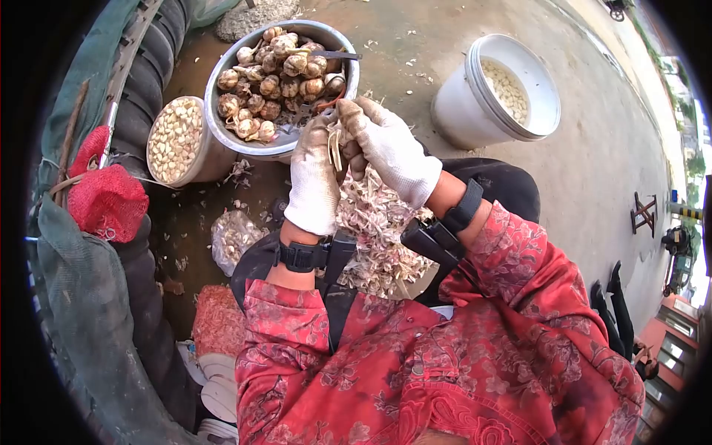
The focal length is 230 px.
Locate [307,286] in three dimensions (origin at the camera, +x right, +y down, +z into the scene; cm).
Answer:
(-8.3, 7.5, 26.8)

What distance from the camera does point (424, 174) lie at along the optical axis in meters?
0.217

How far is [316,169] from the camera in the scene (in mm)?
228

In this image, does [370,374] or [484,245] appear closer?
[370,374]

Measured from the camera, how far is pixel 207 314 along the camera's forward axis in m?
0.561

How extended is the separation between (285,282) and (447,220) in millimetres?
200

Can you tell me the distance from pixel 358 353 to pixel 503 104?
2.546 ft

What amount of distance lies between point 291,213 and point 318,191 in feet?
0.139

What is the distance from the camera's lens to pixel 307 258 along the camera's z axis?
25.7 cm

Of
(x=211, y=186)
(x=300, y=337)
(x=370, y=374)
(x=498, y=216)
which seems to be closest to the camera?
(x=370, y=374)

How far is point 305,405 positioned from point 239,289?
20.0 cm

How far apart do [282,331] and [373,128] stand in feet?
0.843

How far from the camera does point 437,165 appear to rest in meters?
0.227

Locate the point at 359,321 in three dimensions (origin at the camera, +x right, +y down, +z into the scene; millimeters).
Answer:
(-25, 164, 367)

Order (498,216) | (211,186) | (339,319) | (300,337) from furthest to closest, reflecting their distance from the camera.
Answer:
(211,186) > (339,319) > (300,337) > (498,216)

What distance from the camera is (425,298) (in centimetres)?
45.0

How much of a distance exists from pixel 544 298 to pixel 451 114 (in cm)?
61.6

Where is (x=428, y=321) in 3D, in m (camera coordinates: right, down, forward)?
(0.086, 0.151, 0.333)

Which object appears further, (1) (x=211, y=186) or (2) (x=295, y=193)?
(1) (x=211, y=186)

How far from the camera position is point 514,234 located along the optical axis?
219mm

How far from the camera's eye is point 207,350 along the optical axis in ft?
1.641

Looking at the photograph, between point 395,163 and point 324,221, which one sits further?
point 324,221

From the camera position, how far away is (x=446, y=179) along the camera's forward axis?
226 millimetres
